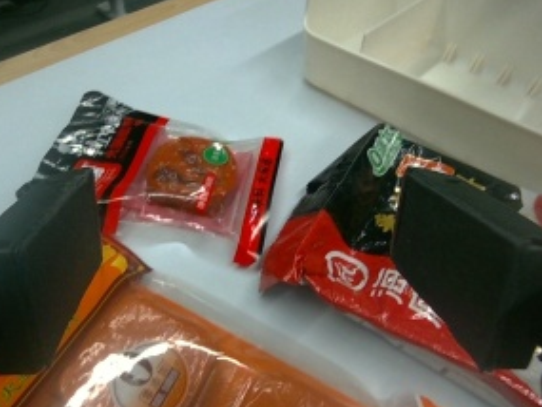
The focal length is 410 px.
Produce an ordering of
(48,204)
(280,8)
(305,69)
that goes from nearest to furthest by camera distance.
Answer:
(48,204) → (305,69) → (280,8)

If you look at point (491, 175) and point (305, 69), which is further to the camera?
point (305, 69)

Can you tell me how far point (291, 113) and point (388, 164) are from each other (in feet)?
0.328

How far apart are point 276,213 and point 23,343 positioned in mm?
217

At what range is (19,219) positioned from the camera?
6.2cm

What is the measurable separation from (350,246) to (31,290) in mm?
201

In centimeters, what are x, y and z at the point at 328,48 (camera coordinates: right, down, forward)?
(4.3, -11.9, 32.6)

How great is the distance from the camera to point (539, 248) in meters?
0.067

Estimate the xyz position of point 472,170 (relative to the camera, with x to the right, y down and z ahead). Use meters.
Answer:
(0.127, -0.021, 0.280)

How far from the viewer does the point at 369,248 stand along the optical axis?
241mm

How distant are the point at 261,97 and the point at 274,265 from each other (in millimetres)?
183

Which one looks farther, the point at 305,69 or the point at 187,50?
the point at 187,50

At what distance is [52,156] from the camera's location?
0.264 m

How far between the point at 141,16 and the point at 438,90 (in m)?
0.345

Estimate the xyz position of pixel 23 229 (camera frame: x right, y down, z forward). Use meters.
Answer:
(-0.038, 0.004, 0.059)

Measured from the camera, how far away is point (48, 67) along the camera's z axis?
36.0 centimetres

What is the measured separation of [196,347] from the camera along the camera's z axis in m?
0.193

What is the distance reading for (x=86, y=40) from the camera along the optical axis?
0.422 m

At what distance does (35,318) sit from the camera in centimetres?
6.1

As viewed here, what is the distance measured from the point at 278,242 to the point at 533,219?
148 millimetres

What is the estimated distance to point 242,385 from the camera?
0.184m

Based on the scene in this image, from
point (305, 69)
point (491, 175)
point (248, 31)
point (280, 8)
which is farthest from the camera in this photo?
point (280, 8)
